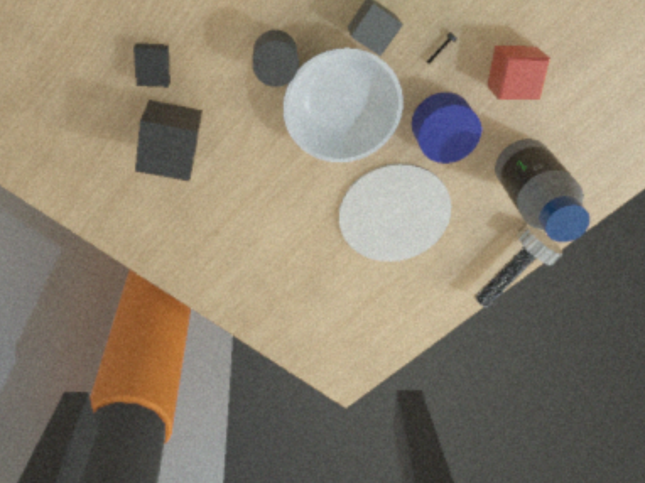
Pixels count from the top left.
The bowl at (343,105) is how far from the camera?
Depth: 47.9 cm.
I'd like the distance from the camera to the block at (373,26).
Around 42.8 cm.
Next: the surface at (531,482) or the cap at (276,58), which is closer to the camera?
The closer one is the cap at (276,58).
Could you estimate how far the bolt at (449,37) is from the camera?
Close to 45.5 cm.
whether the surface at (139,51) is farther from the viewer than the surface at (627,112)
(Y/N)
N
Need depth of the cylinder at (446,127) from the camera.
Roughly 47.0 cm.
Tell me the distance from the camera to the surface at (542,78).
It's 45.3 cm away.
